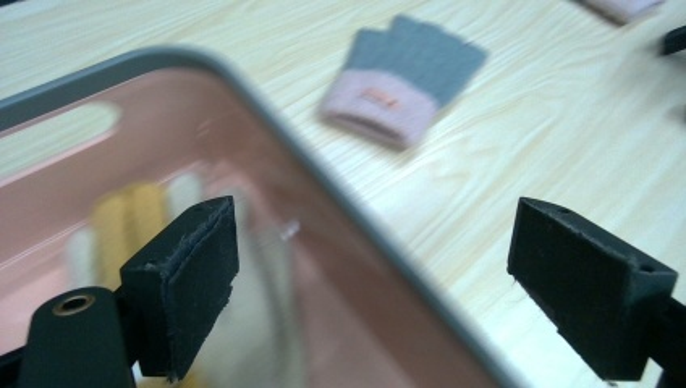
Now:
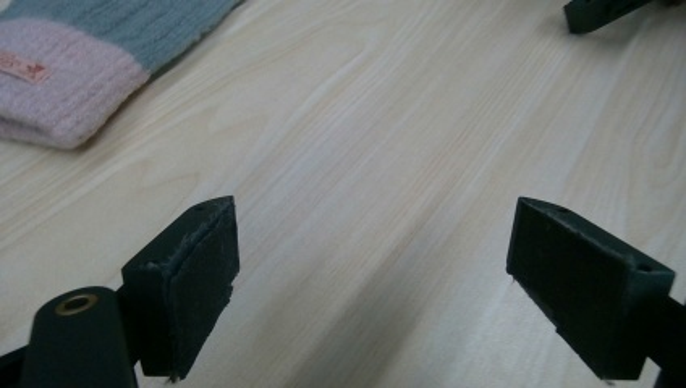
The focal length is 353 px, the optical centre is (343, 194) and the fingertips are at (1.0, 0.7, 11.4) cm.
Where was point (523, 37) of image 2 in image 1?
[656, 122]
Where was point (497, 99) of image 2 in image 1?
[639, 161]
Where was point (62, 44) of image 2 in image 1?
[401, 89]
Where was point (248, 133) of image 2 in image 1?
[489, 157]
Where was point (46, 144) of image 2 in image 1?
[390, 143]
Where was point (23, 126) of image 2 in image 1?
[383, 132]
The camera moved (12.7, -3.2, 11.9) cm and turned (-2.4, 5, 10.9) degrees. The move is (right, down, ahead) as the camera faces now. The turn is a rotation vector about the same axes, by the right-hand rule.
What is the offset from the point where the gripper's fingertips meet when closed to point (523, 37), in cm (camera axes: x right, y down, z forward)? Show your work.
Same point in image 1: (656, 122)
Lens distortion: too large to triangulate
Depth by eye ≈ 21.2 cm
Right of the camera ≈ 11.0 cm
Down from the camera ≈ -9.5 cm
Offset = (right, down, depth) - fingertips = (11.0, -9.5, 21.2) - (1.0, 0.7, 11.4) = (10.0, -10.2, 9.8) cm
Between the fingers? no
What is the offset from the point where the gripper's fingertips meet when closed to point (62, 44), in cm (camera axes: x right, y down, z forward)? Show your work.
Same point in image 1: (401, 89)
Lens distortion: small
Without the rotation = (401, 89) rotated by (2.4, -5, -10.9) degrees = (348, 67)
Shift in x = 348 - 62 = 286 px
Pixels from centre = 348 - 343 = 5 px
Depth = (focal length * move right - pixels from centre * move ahead) / shift = (353 * 12.7 - 5 * 11.9) / 286 = (4483.1 - 59.5) / 286 = 4423.6 / 286 = 15.5 cm
Right of the camera ≈ -12.5 cm
Down from the camera ≈ -6.7 cm
Offset = (right, down, depth) - fingertips = (-12.5, -6.7, 15.5) - (1.0, 0.7, 11.4) = (-13.5, -7.4, 4.1) cm
Between the fingers? no
